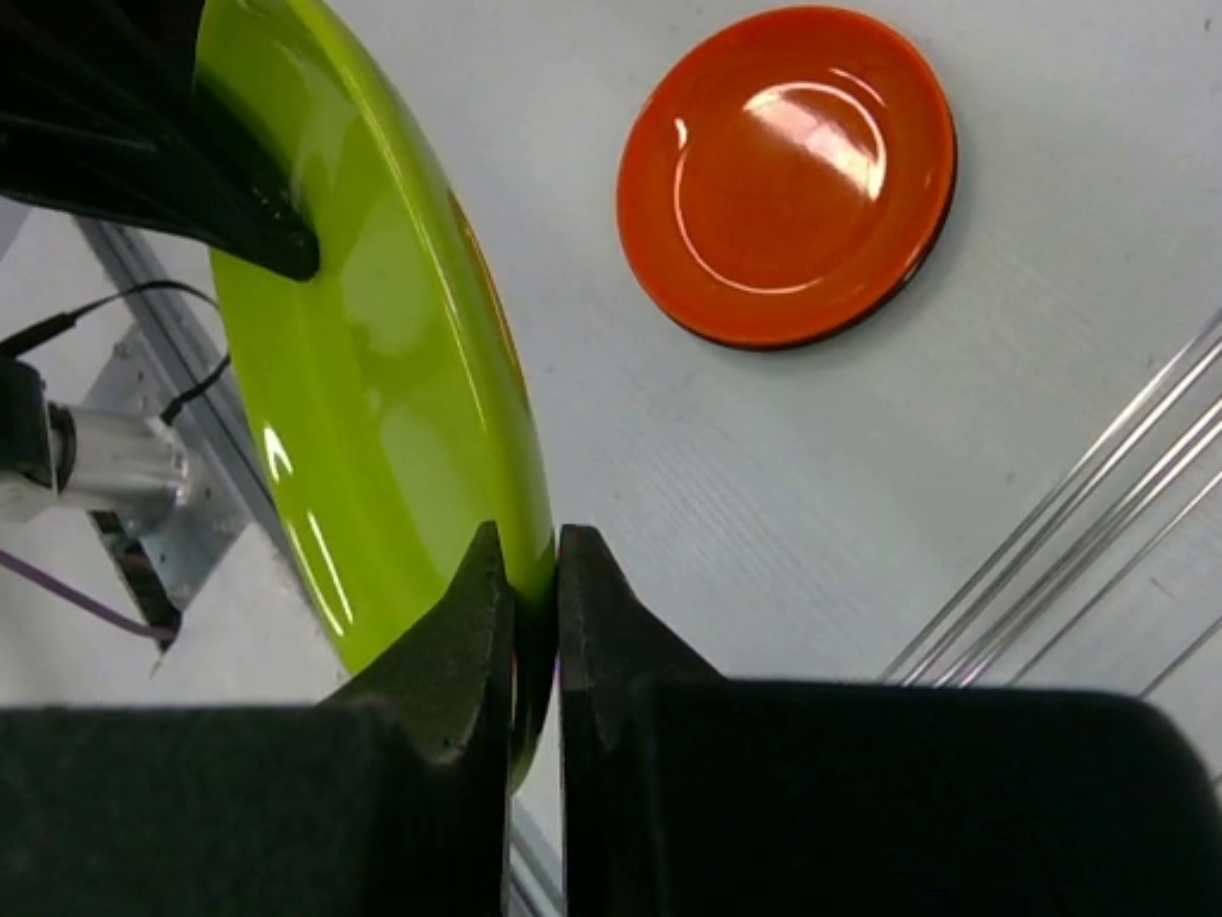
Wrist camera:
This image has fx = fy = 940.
I'm about to grab the orange plate at <789, 158>. How wide is it in mm? No need to be exact. Tell me briefly. About 148 millimetres.
dist the green plate at <377, 367> to the orange plate at <789, 158> in mm? No need to be exact. Tell me briefly. Estimated: 282 millimetres.
What depth would a depth sensor at the camera report for the green plate at <377, 367> in mm? No need to be exact. Tell me briefly. 200 millimetres, roughly.
